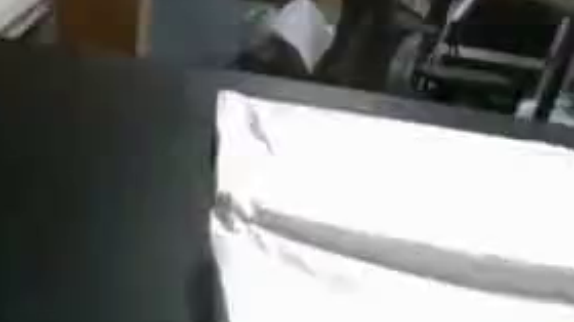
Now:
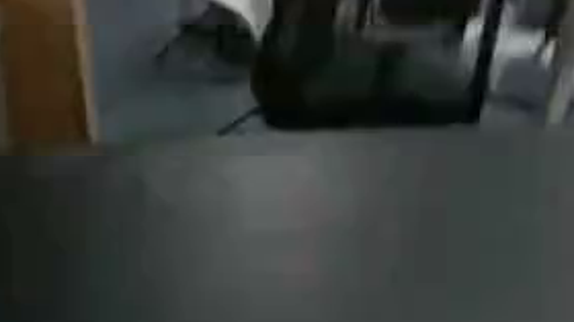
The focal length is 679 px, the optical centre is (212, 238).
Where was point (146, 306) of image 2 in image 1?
[167, 176]
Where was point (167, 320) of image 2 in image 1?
[186, 190]
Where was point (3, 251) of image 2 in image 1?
[28, 111]
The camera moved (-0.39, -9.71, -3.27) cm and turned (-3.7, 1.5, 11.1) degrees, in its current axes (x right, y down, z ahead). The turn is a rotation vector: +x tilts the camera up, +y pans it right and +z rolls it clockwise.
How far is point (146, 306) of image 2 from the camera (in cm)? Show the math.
Same point in image 1: (167, 176)
Lens distortion: small
Without the rotation = (167, 176) rotated by (3.7, -1.5, -11.1) degrees = (133, 143)
Parallax in y = 143 − 306 = -163 px
Pixels from centre = 143 − 238 = -95 px
Depth = (focal length × move down − pixels from centre × move ahead) ÷ parallax = (679 × (-9.71) − (-95) × (-3.27)) ÷ (-163) = (-6593.09 − 310.65) ÷ (-163) = -6903.74 ÷ (-163) = 42.4 cm
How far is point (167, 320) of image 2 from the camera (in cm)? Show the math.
Same point in image 1: (186, 190)
Lens distortion: small
Without the rotation = (186, 190) rotated by (3.7, -1.5, -11.1) degrees = (155, 154)
Parallax in y = 154 − 320 = -166 px
Pixels from centre = 154 − 238 = -84 px
Depth = (focal length × move down − pixels from centre × move ahead) ÷ parallax = (679 × (-9.71) − (-84) × (-3.27)) ÷ (-166) = (-6593.09 − 274.68) ÷ (-166) = -6867.77 ÷ (-166) = 41.4 cm
